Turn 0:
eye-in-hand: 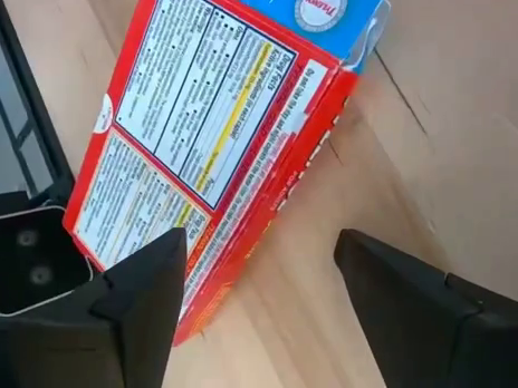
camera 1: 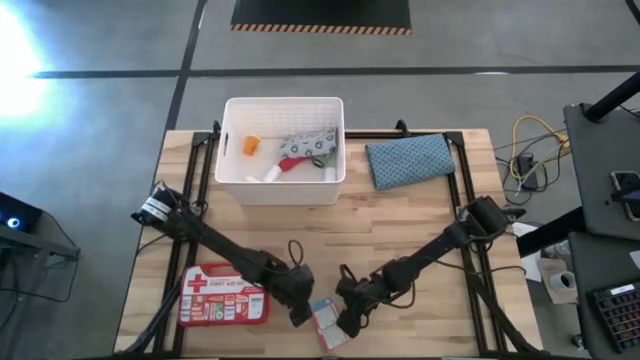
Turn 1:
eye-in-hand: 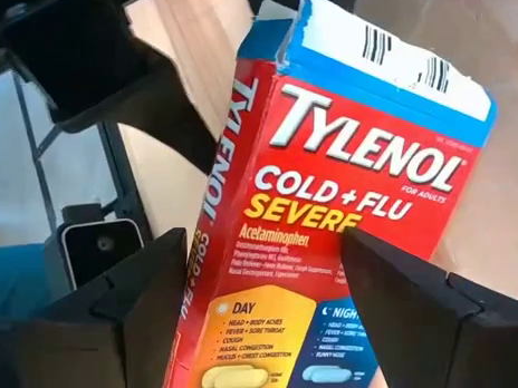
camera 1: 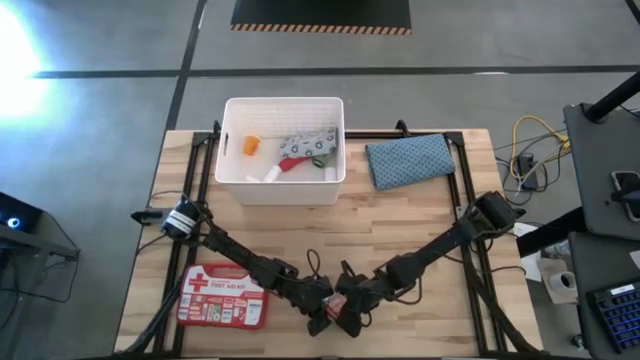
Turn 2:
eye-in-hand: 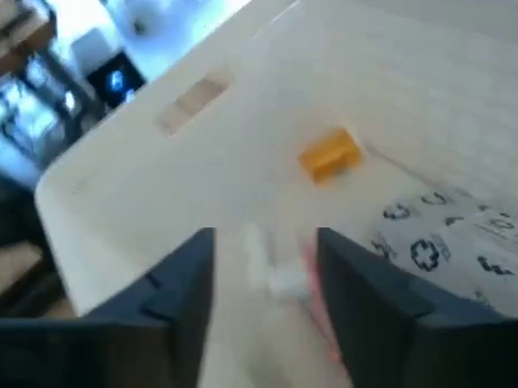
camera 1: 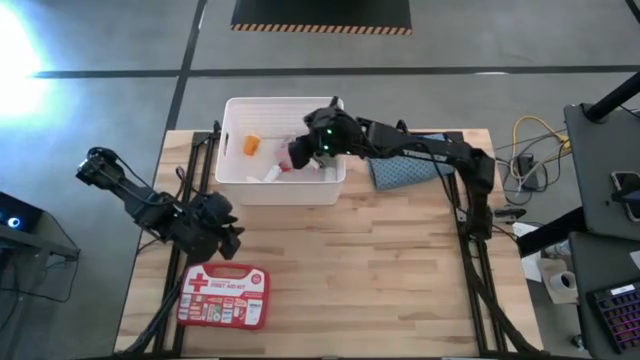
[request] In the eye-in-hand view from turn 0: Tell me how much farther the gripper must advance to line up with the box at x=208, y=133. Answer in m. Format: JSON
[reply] {"value_m": 0.026}
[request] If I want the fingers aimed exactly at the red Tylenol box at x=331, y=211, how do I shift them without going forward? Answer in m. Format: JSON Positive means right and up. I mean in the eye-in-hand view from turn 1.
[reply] {"right_m": 0.013, "up_m": 0.018}
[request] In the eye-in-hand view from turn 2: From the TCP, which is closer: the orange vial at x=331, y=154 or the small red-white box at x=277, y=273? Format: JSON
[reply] {"value": "small red-white box"}
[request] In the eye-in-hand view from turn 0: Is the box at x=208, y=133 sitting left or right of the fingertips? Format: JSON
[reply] {"value": "left"}
